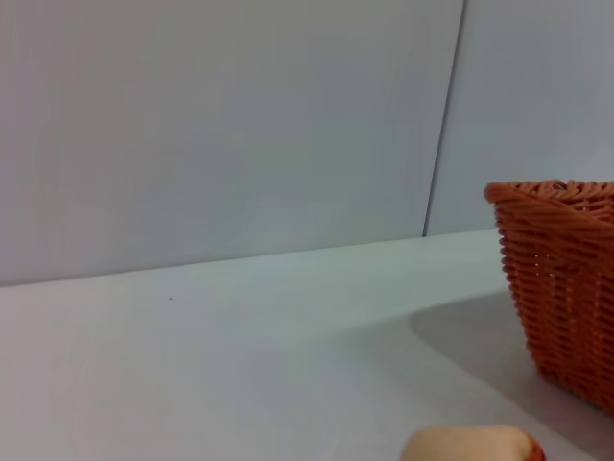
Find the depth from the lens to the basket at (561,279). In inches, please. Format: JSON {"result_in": 10.9}
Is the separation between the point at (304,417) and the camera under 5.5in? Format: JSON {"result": false}
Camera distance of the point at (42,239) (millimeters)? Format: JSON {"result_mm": 377}
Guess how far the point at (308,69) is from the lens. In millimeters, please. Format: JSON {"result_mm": 416}
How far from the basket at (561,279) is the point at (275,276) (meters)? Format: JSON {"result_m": 0.200}
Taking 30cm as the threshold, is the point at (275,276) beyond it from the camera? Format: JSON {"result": true}
